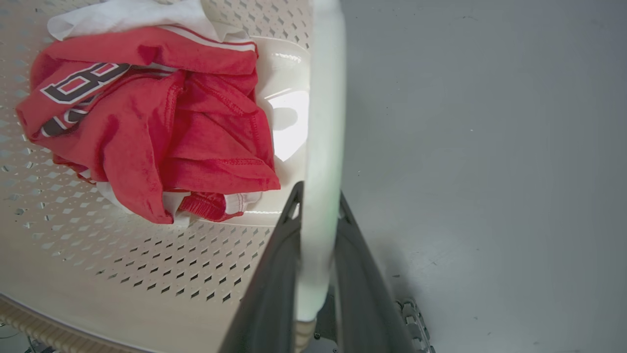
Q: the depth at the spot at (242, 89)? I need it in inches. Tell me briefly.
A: Estimated at 10 in.
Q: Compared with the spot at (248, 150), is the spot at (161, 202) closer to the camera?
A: Yep
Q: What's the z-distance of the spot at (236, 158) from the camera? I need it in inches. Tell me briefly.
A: Its depth is about 10 in.
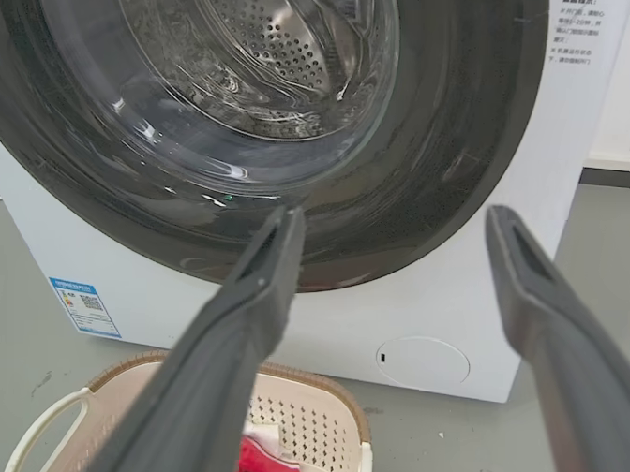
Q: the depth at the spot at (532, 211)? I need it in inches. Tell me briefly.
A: Estimated at 15 in.
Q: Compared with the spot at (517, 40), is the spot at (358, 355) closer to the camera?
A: Nope
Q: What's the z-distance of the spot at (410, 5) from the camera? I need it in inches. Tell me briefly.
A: Its depth is about 11 in.
